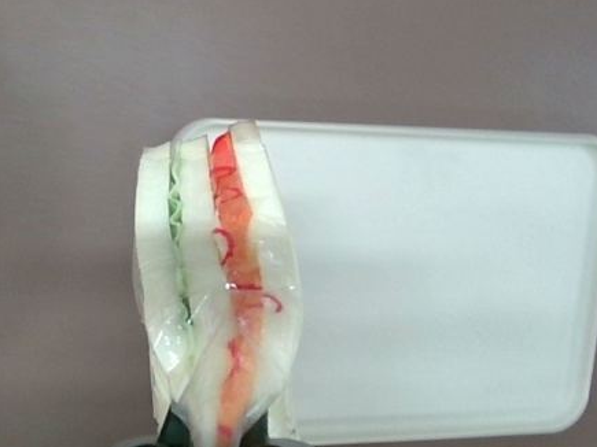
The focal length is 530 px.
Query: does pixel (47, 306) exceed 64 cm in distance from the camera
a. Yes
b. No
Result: b
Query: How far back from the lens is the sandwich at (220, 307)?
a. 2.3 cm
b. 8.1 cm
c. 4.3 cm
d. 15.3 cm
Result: d
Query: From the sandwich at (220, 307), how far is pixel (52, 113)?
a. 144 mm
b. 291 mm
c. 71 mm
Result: b
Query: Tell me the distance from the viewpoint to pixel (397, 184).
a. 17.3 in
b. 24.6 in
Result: a
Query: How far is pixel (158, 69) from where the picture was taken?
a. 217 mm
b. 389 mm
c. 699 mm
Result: b
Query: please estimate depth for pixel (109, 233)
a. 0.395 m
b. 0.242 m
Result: a
